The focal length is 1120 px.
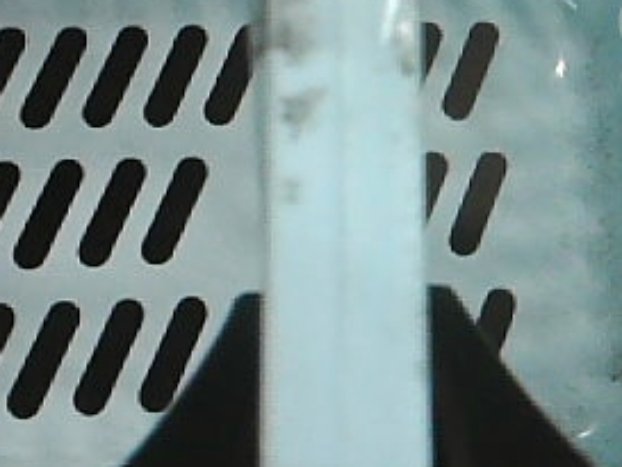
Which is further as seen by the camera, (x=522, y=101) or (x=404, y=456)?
(x=522, y=101)

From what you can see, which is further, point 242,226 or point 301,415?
point 242,226

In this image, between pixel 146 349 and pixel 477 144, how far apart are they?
0.11 metres

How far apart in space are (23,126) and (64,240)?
3.6 cm

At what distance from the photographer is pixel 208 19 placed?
336 mm

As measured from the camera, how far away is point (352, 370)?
8.1 cm

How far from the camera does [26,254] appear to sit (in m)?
0.33

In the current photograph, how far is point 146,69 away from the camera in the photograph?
334 mm

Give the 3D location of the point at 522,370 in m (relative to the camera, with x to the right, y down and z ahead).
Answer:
(0.060, 0.039, 0.326)

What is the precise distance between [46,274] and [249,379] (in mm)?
242

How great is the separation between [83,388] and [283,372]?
0.26m

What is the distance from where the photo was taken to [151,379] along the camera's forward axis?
0.33 metres

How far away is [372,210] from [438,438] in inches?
0.73

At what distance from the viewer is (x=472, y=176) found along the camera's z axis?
33.1 centimetres

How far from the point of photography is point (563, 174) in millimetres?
329

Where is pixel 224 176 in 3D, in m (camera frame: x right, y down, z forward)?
(-0.025, -0.017, 0.333)

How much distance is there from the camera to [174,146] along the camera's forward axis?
33.2 centimetres

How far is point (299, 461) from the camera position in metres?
0.08

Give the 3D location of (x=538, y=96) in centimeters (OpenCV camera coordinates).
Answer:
(6.8, -4.0, 33.2)

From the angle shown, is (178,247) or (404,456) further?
(178,247)

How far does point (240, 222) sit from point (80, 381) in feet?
0.20
